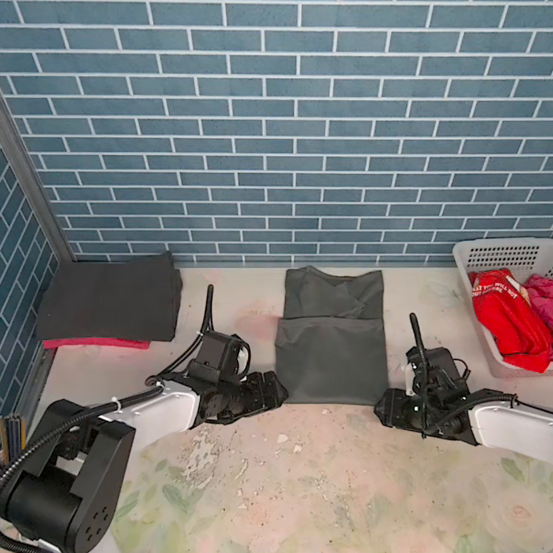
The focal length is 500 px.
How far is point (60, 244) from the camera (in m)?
1.185
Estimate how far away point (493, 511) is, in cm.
86.4
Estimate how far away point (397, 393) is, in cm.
86.1
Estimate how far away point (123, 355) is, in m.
1.064
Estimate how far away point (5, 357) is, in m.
0.989
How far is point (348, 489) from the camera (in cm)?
88.6
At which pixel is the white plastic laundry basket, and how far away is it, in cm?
(471, 257), 116.4 cm
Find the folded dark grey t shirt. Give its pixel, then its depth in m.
(142, 290), 1.128 m
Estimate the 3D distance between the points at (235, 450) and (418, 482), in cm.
33.7
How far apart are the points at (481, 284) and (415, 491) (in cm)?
43.2
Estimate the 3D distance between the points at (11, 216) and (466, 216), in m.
0.992
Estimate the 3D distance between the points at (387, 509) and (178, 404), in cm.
44.6
